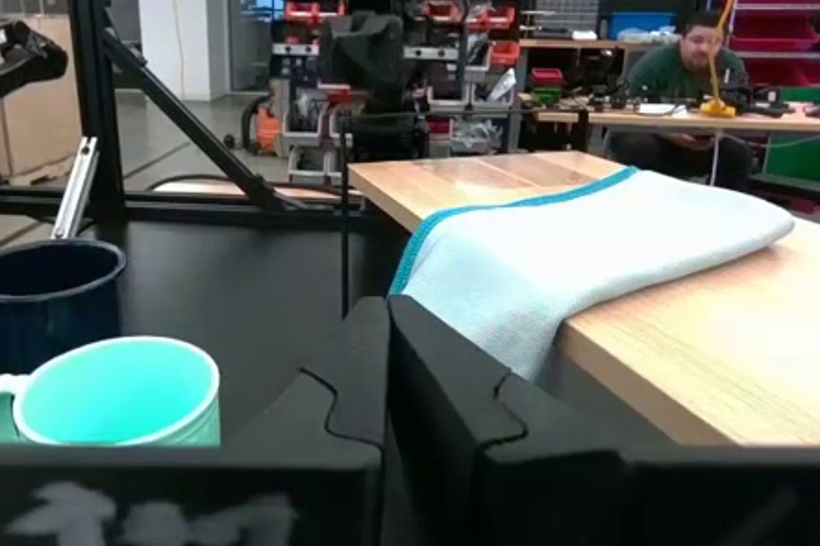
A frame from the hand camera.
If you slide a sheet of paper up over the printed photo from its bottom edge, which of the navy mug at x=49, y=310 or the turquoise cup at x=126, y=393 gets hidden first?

the turquoise cup

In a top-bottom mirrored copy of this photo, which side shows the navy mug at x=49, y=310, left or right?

left

